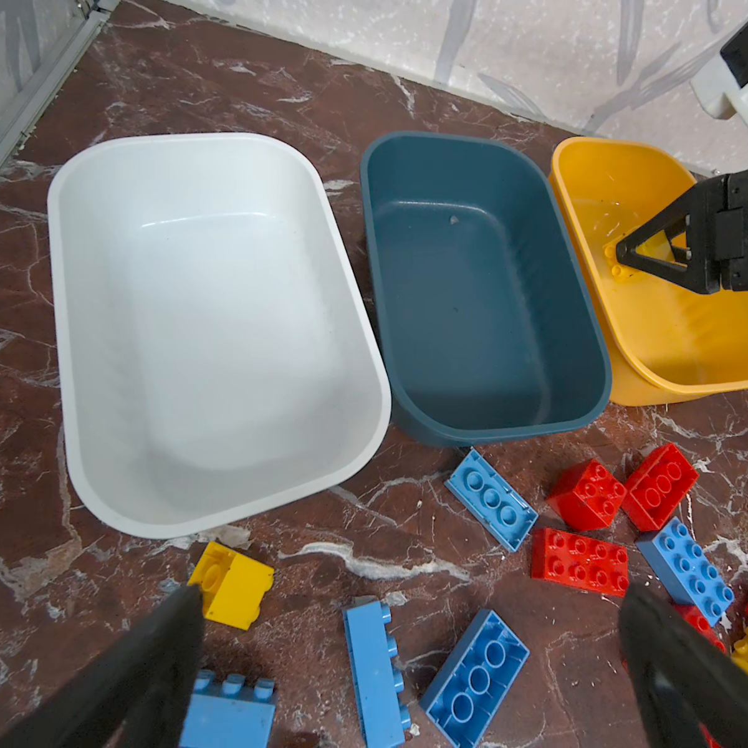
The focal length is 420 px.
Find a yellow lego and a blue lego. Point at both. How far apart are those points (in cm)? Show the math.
Yellow lego: pixel (232, 578), depth ≈ 22.8 cm
Blue lego: pixel (469, 689), depth ≈ 24.1 cm
Gap in the image plane ≈ 14.7 cm
Depth gap = 24.1 − 22.8 = 1.3 cm
Total distance = √(gap in the image plane² + depth gap²) = √(14.7² + 1.3²) = 14.8 cm
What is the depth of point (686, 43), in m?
0.464
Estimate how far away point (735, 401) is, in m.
0.405
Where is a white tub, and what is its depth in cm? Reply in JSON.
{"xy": [223, 380], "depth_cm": 29.3}
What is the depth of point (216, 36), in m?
0.429
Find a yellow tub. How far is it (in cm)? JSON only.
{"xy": [693, 346], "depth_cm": 40.9}
